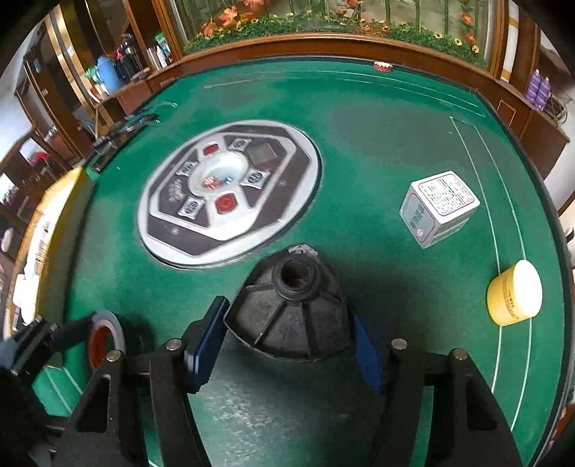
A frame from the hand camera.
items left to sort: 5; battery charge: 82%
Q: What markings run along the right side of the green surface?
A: Thin pale lines run along the right side of the green surface.
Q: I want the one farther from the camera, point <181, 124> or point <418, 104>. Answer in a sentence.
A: From the camera's viewpoint, the farther of point <181, 124> and point <418, 104> is point <181, 124>.
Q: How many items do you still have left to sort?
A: 5 items
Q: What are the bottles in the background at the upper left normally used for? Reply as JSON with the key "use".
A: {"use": "holding liquids"}
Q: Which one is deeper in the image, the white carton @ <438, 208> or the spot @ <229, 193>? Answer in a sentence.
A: For the spot @ <229, 193> versus the white carton @ <438, 208>, the deeper object is the spot @ <229, 193>.
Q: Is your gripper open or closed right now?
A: It looks open.
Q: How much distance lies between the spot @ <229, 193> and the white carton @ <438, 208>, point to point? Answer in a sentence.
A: The Euclidean distance from the spot @ <229, 193> to the white carton @ <438, 208> measures 165 millimetres.
